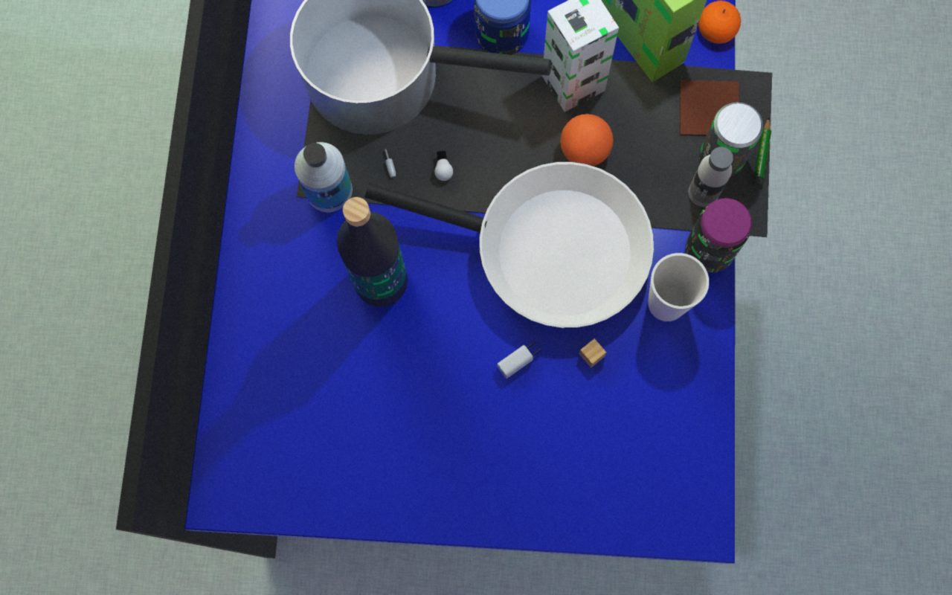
> In this picture, how far from the camera is the point at (227, 447)? Roughly is fine. Reply in plain English.
1.5 metres.
> In this picture, how far from the camera is the bottle located at (371, 254)? Roughly is fine. Reply in plain English.
1.4 metres.
> In this picture, how far from the camera is the can located at (734, 133)? Roughly is fine. Reply in plain English.
1.5 metres.
> In this picture, how far from the camera is the pot located at (378, 61)? Roughly is fine. Reply in plain English.
1.7 metres.
